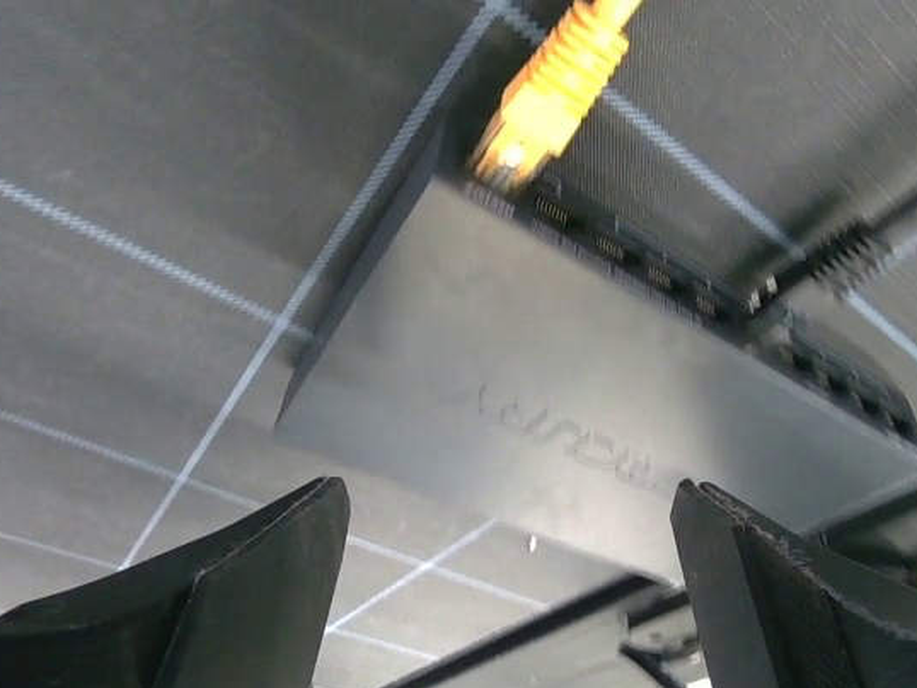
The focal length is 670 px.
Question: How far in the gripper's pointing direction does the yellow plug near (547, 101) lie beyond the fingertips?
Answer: Projected onto the approach axis, the distance from the fingertips to the yellow plug near (547, 101) comes to 33 millimeters.

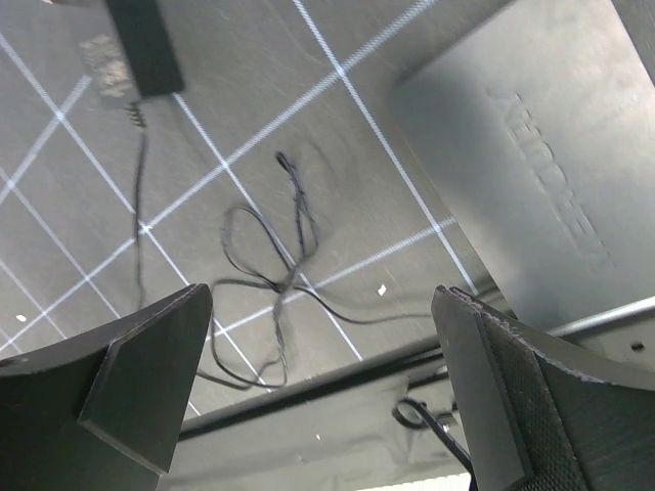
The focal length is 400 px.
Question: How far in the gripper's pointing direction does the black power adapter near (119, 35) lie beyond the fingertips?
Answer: Projected onto the approach axis, the distance from the fingertips to the black power adapter near (119, 35) comes to 148 millimeters.

